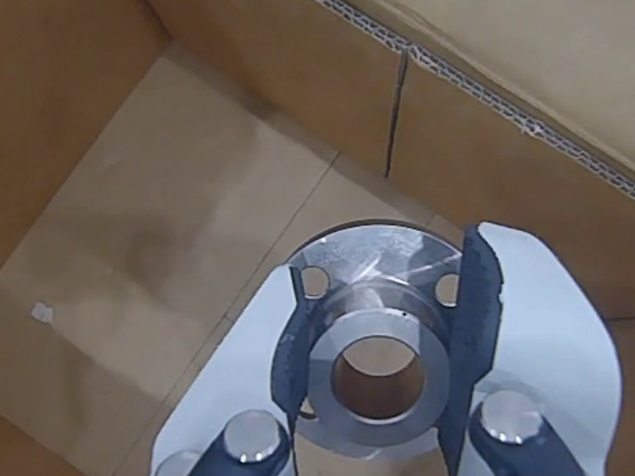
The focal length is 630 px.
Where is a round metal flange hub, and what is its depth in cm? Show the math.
Position in the image: (373, 283)
Edges: (374, 222), (374, 457)
Apparent size = 457 - 222 = 235 px
Real size ~ 5.1 cm
Distance = focal length * real size / apparent size = 630 * 5.1 / 235 = 13.7 cm
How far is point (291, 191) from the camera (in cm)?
34.2
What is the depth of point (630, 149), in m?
0.18
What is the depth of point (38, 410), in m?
0.33
